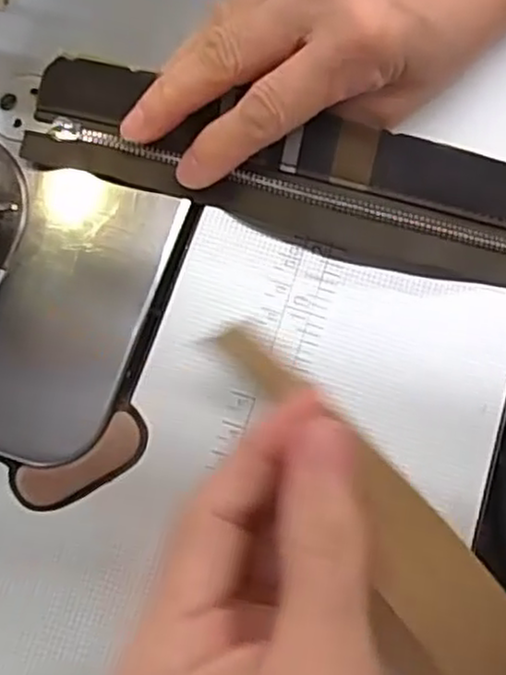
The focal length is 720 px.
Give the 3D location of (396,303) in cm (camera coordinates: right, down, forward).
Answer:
(5.0, -1.2, 24.8)

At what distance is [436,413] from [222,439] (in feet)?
0.236

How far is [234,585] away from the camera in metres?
0.174

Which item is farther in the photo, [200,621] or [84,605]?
[84,605]

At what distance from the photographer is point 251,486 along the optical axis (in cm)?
18.1

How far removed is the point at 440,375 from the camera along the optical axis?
24.5 centimetres

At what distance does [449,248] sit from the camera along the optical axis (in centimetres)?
24.2

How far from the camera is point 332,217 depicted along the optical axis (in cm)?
24.3

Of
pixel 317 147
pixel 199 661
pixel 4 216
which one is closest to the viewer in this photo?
pixel 199 661

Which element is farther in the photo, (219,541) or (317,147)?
(317,147)

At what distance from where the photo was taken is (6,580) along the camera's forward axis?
0.241 meters

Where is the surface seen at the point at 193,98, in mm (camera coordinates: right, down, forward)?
(-20, -79, 232)

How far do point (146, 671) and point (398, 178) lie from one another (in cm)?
16.0

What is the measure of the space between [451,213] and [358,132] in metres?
0.043

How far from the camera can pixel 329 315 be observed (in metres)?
0.248

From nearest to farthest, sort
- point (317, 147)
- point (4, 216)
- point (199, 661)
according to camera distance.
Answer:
point (199, 661), point (317, 147), point (4, 216)

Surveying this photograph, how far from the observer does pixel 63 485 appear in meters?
0.246

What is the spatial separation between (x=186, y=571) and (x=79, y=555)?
0.080 meters

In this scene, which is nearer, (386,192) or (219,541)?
(219,541)

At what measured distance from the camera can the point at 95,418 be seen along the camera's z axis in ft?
0.816

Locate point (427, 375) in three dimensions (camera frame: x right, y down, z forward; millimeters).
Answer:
(60, 13, 245)

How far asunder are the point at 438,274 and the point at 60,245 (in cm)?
13.4

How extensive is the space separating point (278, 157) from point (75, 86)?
0.266 feet
